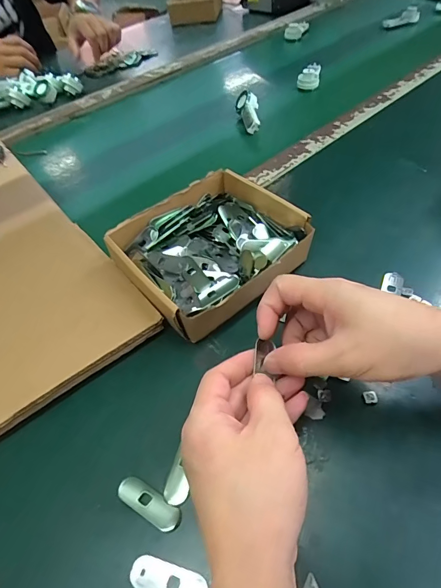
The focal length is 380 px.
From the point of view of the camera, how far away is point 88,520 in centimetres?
26.6

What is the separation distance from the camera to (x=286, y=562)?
0.556 feet

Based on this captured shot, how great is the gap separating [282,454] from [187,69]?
80.0 cm

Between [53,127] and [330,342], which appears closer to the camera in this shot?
[330,342]

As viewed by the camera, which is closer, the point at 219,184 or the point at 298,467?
the point at 298,467

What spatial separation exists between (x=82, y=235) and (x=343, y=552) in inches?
15.58

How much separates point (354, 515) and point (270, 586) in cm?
11.4

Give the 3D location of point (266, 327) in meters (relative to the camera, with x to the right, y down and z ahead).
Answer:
(0.034, 0.024, 0.274)

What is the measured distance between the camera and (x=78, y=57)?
2.679ft

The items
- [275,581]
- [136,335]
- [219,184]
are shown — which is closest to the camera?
[275,581]

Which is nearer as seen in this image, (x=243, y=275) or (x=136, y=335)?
(x=136, y=335)

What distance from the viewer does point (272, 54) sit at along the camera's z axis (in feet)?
2.794

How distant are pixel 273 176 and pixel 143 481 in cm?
39.9

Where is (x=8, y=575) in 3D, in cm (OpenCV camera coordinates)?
(-13.9, 18.4, 24.6)

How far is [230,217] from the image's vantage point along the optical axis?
1.369 ft

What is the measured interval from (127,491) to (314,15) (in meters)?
1.082

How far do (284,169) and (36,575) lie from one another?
0.493 metres

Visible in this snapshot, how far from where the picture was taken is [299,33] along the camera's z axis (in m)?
0.857

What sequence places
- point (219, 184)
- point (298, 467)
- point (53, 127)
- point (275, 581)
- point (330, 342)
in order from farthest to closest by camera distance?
point (53, 127), point (219, 184), point (330, 342), point (298, 467), point (275, 581)

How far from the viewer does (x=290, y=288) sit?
0.870 feet

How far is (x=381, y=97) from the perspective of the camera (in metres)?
0.628

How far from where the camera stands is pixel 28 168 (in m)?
0.605

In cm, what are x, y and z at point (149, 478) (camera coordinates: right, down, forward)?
(-5.2, 13.6, 27.9)
